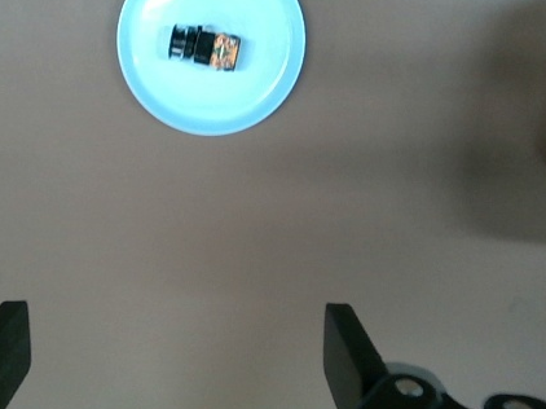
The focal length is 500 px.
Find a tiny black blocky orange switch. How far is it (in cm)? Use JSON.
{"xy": [206, 47], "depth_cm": 48.4}
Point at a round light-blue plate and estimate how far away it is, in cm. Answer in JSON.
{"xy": [167, 91], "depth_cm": 52.0}
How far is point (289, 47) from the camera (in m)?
0.497
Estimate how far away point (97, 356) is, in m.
0.607
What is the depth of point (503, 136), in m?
0.520
